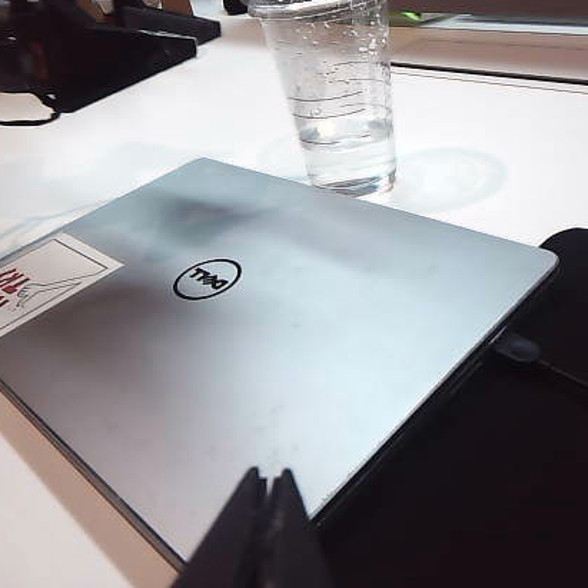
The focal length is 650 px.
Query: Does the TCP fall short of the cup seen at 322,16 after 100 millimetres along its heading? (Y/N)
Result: Y
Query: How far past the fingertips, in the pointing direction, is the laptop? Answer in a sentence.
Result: Depth-wise, along the approach, the laptop lies in front of the fingers by 205 millimetres.
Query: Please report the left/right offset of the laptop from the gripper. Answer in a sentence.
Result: The TCP must translate sideways to align with the laptop, by 49 millimetres to the left.
